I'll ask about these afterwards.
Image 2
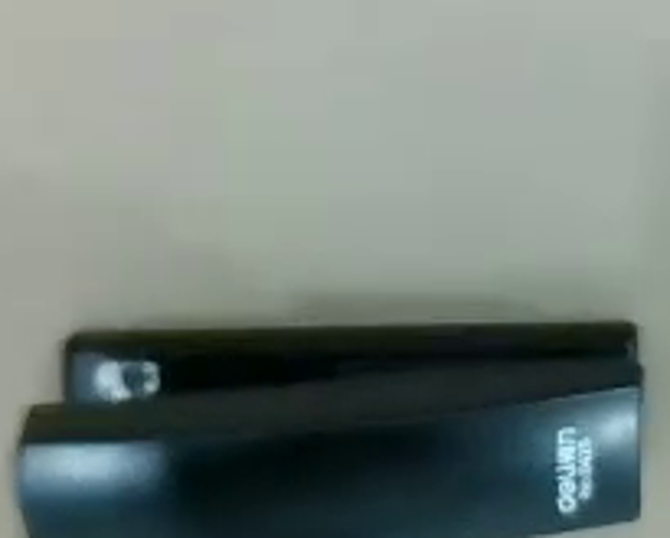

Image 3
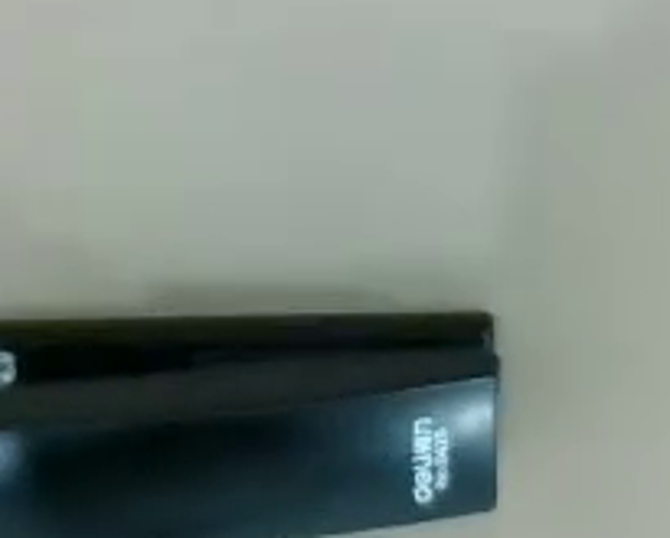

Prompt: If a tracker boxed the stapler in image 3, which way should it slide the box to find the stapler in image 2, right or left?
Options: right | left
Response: right

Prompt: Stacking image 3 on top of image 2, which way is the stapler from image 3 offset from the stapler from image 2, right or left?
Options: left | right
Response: left

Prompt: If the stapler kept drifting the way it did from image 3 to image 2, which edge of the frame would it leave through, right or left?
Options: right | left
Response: right

